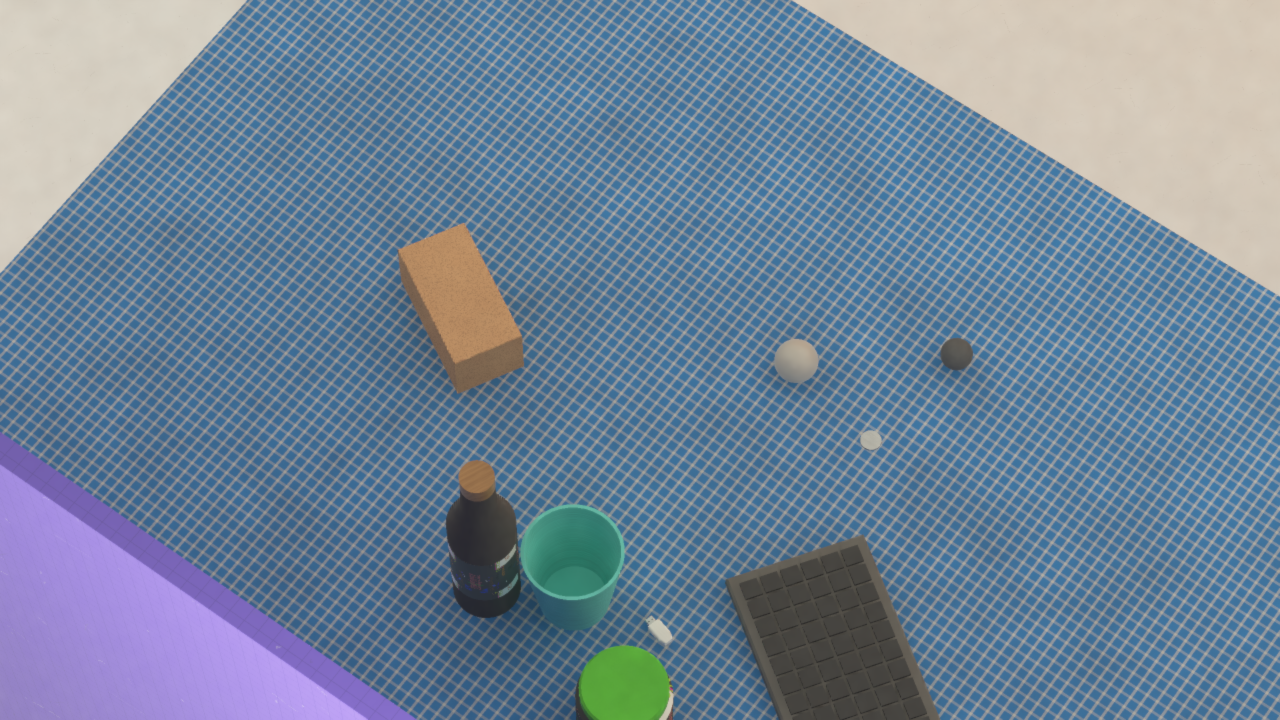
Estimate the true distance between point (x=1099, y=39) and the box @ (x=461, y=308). 1.37 meters.
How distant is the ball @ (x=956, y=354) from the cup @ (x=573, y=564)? 0.40 meters.
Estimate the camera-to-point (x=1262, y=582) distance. 3.30 meters.
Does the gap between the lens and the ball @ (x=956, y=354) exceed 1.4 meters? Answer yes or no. Yes.
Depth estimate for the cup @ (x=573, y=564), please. 3.30 meters.
